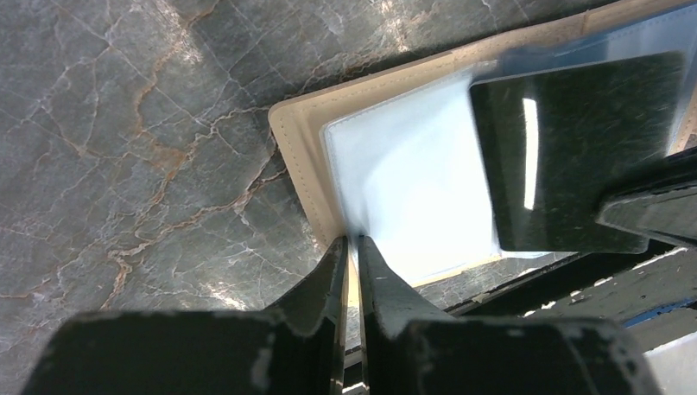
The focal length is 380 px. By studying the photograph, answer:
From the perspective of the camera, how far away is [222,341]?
3.2cm

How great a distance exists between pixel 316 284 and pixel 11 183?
0.10 m

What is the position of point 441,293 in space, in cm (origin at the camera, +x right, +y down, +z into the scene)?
(4.7, 4.8, 18.6)

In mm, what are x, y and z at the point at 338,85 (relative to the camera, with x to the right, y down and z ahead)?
(-3, -34, 115)

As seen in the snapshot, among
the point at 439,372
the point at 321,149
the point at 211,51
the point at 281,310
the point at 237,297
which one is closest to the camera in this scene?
the point at 439,372

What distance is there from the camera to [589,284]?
0.686 ft

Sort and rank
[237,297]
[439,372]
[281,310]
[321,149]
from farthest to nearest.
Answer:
[237,297], [321,149], [281,310], [439,372]

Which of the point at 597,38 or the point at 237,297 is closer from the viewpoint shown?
the point at 597,38

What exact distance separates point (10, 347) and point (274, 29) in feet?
0.54

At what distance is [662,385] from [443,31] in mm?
389

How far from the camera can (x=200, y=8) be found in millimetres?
97

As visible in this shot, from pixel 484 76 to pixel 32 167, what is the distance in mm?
141

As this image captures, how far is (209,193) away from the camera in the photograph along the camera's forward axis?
5.06 inches

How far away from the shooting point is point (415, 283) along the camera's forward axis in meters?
0.17

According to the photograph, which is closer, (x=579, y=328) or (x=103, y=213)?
(x=579, y=328)

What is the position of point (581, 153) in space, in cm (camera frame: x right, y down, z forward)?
(7.8, -1.5, 12.2)

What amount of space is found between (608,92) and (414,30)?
6.0 centimetres

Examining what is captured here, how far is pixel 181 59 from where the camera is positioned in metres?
0.10

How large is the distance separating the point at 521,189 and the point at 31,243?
0.564ft

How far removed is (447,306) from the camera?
0.19 metres

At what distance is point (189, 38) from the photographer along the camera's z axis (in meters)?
0.10

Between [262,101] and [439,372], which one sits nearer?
[439,372]

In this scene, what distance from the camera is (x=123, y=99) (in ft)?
0.35
